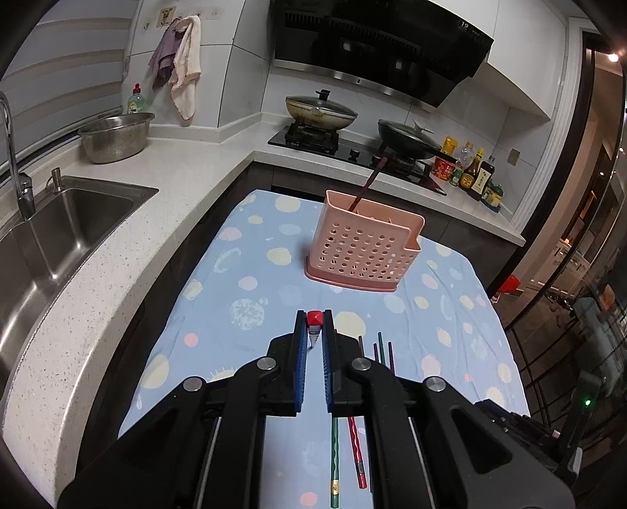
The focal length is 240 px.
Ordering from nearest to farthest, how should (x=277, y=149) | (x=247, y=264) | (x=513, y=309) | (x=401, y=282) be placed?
(x=247, y=264) → (x=401, y=282) → (x=277, y=149) → (x=513, y=309)

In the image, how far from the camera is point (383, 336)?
1.186 ft

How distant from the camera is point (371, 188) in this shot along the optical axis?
0.80 m

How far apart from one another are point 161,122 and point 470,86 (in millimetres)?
1584

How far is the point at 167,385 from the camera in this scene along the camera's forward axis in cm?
21.7

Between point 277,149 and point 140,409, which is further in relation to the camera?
point 277,149

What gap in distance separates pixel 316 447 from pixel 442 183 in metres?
1.25

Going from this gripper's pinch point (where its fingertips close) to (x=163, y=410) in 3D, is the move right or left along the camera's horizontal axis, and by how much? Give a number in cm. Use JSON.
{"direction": "left", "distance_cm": 4.2}

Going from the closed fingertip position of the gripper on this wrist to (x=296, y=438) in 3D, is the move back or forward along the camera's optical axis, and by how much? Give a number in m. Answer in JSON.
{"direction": "forward", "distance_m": 0.085}

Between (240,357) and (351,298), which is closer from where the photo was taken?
(240,357)

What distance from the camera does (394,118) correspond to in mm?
1130

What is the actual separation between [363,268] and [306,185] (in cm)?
49.4

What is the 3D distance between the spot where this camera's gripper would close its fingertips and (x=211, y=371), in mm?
206

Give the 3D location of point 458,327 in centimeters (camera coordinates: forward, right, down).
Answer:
(41.5, 29.7, 15.0)

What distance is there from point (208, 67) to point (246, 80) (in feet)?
0.80

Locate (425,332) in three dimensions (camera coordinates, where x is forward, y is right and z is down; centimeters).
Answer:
(38.6, 20.0, 14.2)

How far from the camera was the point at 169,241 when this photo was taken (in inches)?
13.03

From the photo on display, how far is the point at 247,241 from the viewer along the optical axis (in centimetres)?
45.3

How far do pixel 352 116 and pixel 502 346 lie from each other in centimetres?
96.3

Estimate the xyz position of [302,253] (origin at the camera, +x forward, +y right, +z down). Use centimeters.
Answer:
(46.6, -2.3, 0.0)

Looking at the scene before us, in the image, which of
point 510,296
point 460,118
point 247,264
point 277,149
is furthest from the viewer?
point 510,296

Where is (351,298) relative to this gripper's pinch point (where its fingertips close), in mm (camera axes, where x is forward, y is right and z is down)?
(281, 65, 43)

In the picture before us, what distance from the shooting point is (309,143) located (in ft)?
3.02

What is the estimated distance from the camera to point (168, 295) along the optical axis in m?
0.37

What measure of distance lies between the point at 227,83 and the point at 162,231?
23.70 inches

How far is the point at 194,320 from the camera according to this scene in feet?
0.97

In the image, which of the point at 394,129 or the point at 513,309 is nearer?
the point at 394,129
